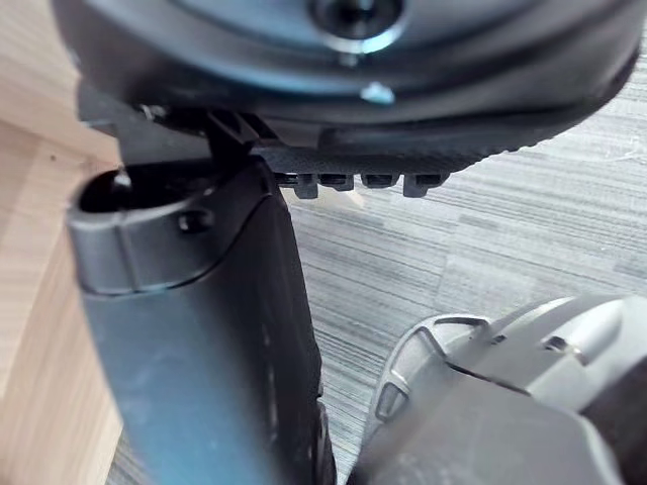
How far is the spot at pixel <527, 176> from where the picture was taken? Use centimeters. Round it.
52 cm
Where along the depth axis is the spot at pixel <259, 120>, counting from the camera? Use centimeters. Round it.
5 cm
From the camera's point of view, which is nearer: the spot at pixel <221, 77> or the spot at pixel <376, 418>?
The spot at pixel <221, 77>
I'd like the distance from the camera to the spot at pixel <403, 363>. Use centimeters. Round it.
12 cm
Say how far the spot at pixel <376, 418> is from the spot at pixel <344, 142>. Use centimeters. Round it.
8 cm
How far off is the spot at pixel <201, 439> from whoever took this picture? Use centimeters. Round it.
5 cm
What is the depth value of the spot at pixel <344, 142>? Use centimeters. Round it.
6 cm
